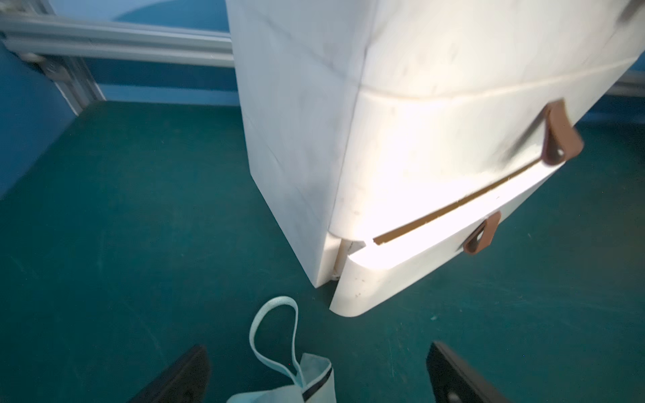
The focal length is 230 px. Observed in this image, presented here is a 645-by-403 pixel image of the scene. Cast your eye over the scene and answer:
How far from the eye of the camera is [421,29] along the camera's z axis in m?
0.06

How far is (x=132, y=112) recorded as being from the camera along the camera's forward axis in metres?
0.31

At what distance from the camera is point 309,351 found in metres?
0.16

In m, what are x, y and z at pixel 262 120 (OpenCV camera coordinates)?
(-0.042, -0.065, 0.167)

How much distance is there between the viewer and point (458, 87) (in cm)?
8.2

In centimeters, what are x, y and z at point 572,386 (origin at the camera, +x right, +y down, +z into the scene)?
(18.8, 11.9, 16.6)

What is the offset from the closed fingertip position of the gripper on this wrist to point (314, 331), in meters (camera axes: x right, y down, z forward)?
(-0.004, 0.032, 0.073)

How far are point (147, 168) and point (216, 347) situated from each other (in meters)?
0.21

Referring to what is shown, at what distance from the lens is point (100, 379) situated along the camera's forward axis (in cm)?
14.0

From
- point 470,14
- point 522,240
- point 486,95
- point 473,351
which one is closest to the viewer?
point 470,14

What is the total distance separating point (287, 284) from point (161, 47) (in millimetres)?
324

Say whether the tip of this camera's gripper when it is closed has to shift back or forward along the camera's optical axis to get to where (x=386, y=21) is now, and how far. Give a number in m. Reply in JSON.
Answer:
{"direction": "back", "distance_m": 0.033}

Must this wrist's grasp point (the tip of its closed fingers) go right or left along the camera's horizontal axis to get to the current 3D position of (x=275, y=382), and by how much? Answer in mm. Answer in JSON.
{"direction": "left", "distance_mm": 29}

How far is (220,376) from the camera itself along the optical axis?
0.15 metres

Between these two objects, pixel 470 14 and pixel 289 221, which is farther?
pixel 289 221

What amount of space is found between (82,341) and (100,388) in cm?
3.5

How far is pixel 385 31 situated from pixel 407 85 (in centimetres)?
1.6

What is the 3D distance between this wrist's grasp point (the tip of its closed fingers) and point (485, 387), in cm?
5.7

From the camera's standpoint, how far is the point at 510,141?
0.13m

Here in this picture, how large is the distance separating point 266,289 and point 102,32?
344 millimetres

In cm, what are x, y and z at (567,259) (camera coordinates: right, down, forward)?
(26.1, 4.5, 23.6)

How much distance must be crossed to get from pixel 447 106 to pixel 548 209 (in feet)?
1.01

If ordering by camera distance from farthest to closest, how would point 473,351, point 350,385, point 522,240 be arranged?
point 522,240 > point 473,351 > point 350,385

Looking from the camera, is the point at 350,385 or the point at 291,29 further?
the point at 350,385

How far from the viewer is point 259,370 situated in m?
0.15

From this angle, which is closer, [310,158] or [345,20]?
[345,20]

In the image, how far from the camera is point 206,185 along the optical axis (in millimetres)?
246
